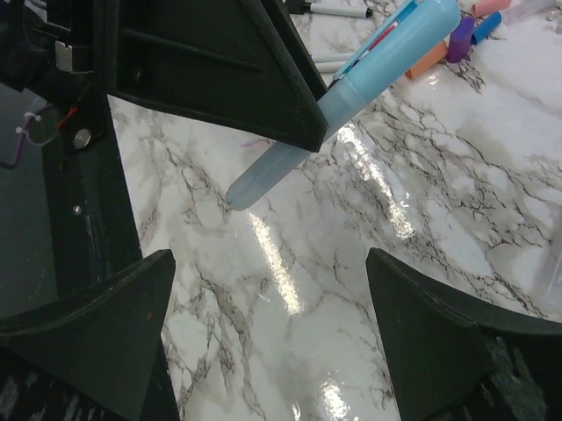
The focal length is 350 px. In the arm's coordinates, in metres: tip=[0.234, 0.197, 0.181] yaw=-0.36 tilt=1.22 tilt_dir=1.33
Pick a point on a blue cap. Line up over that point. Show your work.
Blue cap: pixel (493, 21)
Spot straight below the gripper: (339, 293)
Gap right in the picture ≈ 0.160 m
Gap up in the picture ≈ 0.233 m
Picture right, in the arm's axes = (cos(yaw), sin(yaw)) = (cos(-0.36), sin(-0.36)) = (0.936, -0.352)
Picture up, in the arm's axes = (-sin(yaw), cos(yaw)) = (0.352, 0.936)
Move = gap right × picture right + gap up × picture up = 0.160 × (0.936, -0.352) + 0.233 × (0.352, 0.936) = (0.232, 0.162) m
New position = tip + move = (0.234, 0.197) + (0.232, 0.162) = (0.466, 0.359) m
Distance to move = √(0.232² + 0.162²) = 0.283 m
Lined up before the move (within 0.02 m)? 0.283 ≥ 0.02, so no
